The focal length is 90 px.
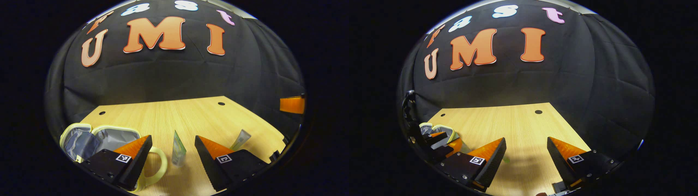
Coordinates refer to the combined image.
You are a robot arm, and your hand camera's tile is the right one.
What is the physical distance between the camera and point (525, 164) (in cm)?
25.4

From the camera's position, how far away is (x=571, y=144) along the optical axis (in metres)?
0.326

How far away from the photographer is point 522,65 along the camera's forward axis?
561 millimetres

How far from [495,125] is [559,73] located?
25.15 inches

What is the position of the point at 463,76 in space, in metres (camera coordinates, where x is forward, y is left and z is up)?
(0.517, 0.443, 0.205)

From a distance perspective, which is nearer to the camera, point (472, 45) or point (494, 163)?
point (494, 163)

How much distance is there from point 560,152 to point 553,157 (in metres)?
0.021

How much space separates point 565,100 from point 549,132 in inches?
17.07

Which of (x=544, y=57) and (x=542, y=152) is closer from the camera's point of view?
(x=542, y=152)

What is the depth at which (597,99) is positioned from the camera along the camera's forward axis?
54.3cm

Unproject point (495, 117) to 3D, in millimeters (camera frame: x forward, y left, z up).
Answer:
(576, 191, -133)

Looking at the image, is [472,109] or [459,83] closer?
[459,83]

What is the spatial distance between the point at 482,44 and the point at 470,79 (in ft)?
0.982

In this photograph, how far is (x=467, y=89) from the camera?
1.911 ft

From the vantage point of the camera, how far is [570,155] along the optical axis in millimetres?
75

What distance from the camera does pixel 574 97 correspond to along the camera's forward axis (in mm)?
694

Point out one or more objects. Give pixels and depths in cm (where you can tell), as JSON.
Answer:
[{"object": "suitcase", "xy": [443, 129]}, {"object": "wooden table", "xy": [512, 122], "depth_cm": 53.1}]

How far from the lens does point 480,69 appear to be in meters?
0.520
